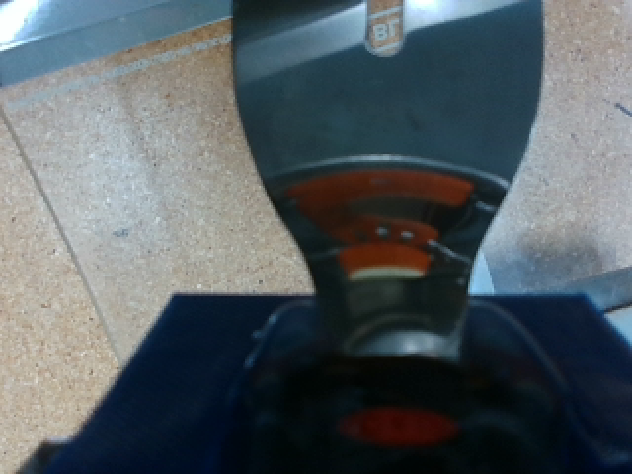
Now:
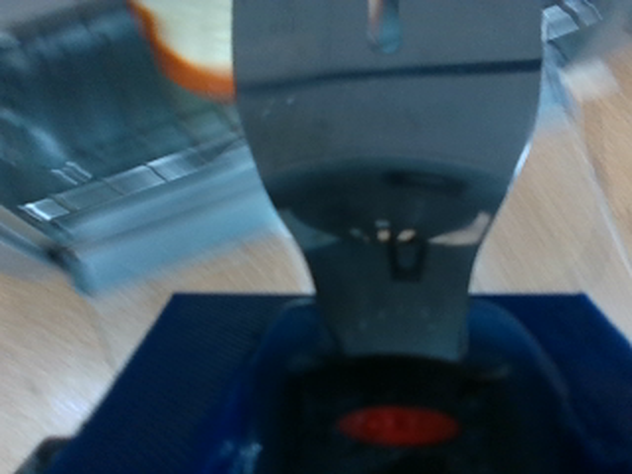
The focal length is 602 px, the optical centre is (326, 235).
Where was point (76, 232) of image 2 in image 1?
out of view
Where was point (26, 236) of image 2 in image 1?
out of view
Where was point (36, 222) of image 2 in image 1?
out of view
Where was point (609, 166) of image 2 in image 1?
out of view
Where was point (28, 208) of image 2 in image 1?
out of view
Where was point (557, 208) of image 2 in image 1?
out of view
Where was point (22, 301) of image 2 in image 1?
out of view
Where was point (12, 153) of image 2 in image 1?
out of view
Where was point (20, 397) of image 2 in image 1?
out of view
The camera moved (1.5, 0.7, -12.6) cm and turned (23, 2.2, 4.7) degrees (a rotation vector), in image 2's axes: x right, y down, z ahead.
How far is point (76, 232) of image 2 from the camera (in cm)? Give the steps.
Same point in image 1: out of view, so can't triangulate
Estimated depth ≈ 28.9 cm
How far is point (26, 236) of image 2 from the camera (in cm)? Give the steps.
Same point in image 1: out of view, so can't triangulate
Estimated depth ≈ 25.1 cm
